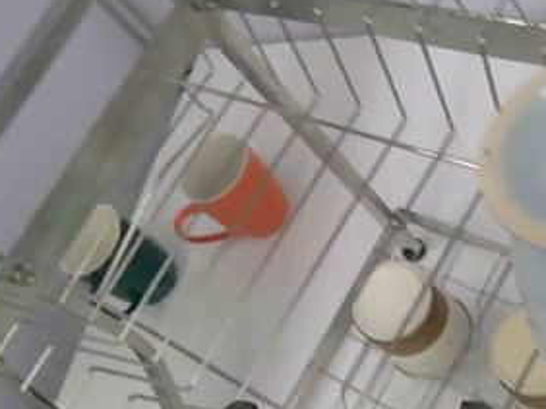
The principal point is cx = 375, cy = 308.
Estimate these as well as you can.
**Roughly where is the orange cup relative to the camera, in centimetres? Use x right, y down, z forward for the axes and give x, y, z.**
[-14.2, -12.0, 74.6]

